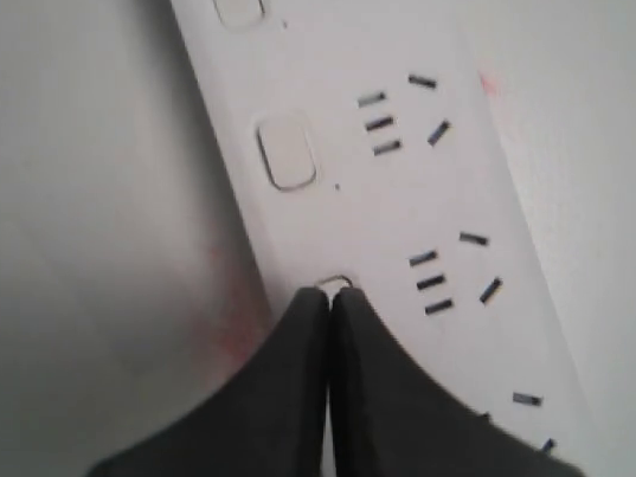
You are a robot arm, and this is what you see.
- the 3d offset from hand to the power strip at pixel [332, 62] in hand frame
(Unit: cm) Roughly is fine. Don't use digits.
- right zero centimetres, then up five centimetres, then forward five centimetres
